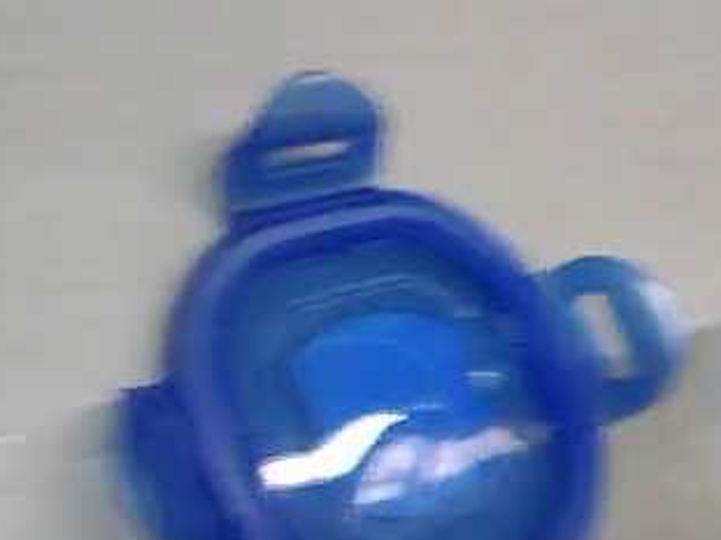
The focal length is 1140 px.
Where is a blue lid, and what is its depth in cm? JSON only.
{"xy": [382, 399], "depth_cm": 21.2}
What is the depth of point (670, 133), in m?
0.28
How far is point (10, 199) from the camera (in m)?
0.19
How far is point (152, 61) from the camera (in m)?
0.21
